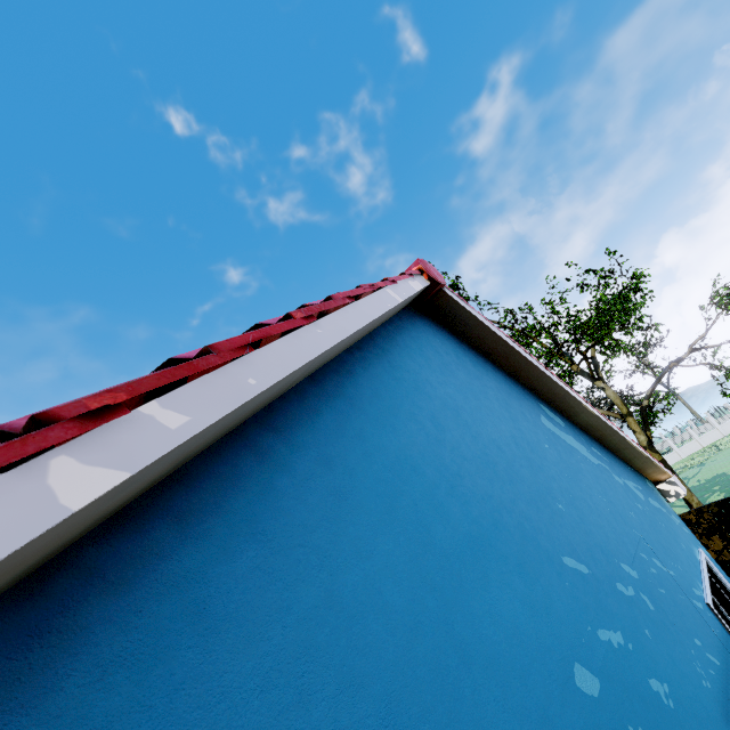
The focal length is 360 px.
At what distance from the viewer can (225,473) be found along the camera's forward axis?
1.27 m

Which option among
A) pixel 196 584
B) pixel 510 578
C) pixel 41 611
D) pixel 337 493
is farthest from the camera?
pixel 510 578

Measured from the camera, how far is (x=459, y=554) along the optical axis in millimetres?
1818

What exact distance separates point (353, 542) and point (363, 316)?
46.3 inches

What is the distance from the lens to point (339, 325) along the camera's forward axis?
1839 millimetres

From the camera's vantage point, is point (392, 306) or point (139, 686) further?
point (392, 306)

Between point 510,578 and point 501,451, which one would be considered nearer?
point 510,578

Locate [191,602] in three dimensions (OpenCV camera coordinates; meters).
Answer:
(-0.47, 0.64, 0.98)

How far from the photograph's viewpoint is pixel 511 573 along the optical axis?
201 centimetres

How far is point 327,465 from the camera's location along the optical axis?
1611 mm

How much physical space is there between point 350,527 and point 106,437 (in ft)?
3.23

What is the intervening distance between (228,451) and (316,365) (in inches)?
24.8

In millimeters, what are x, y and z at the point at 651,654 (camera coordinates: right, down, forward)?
(1962, 1977, 2496)

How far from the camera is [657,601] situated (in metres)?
3.15

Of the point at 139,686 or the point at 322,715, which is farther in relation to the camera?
the point at 322,715

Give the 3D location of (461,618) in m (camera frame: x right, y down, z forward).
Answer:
(0.41, 1.09, 1.57)

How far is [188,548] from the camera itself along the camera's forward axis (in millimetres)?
1056

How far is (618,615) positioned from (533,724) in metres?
1.54

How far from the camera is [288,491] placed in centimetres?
140

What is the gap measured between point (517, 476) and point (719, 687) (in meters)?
2.32

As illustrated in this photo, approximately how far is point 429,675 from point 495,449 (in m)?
1.84

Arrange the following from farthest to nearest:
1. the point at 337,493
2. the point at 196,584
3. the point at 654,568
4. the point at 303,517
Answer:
the point at 654,568, the point at 337,493, the point at 303,517, the point at 196,584

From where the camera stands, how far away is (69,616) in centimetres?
82
